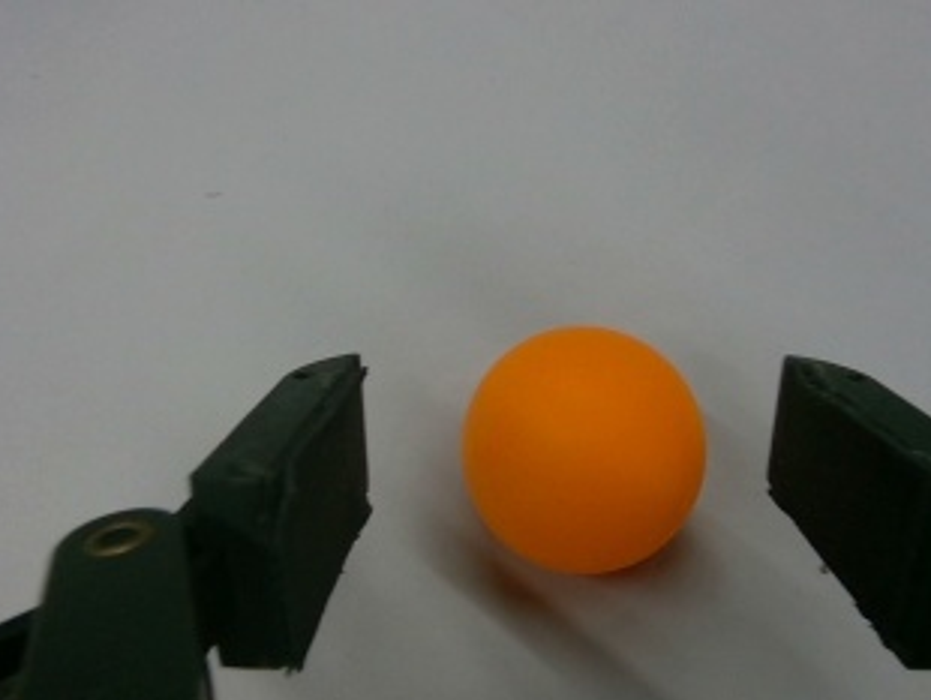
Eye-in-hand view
Q: How far should the jaws open to grab the orange ball?
A: 37 millimetres.
Q: What's the z-distance of the orange ball from the camera?
A: 94 millimetres.
